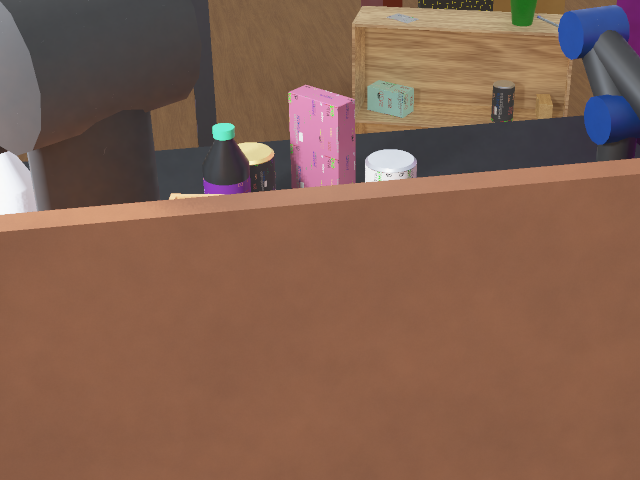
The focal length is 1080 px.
1. Estimate depth: the box at x=321, y=138. Use a full sentence.
The estimated depth of the box at x=321, y=138 from the camera is 1.56m.
2. Would you say the spot at pixel x=331, y=145 lies more than 3.1m from where the camera is?
No
3. Quick check: how far is the spot at pixel x=291, y=121 from the spot at pixel x=613, y=477? Use a full sentence.
Taking depth into account, the spot at pixel x=291, y=121 and the spot at pixel x=613, y=477 are 0.96m apart.
4. quick check: the spot at pixel x=613, y=477 or the spot at pixel x=291, y=121 closer to cam? Use a full sentence.
Comparing the spot at pixel x=613, y=477 with the spot at pixel x=291, y=121, the nearer to the camera is the spot at pixel x=613, y=477.
